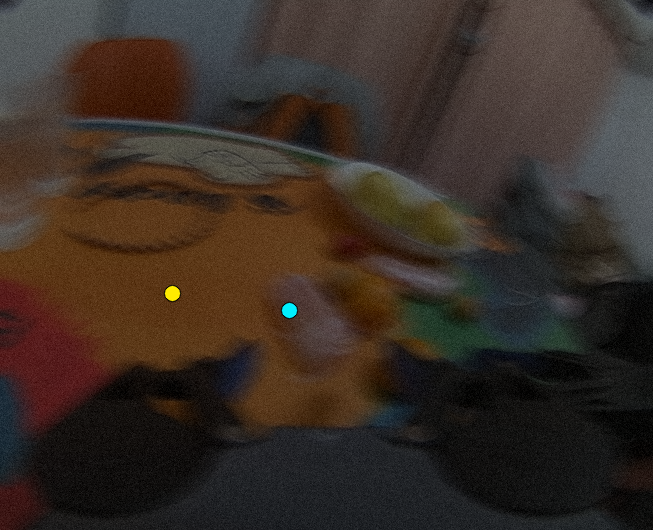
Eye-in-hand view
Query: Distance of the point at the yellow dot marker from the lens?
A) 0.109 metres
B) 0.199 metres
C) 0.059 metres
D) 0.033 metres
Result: B)
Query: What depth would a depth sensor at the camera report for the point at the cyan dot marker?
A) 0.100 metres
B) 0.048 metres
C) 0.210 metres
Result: C)
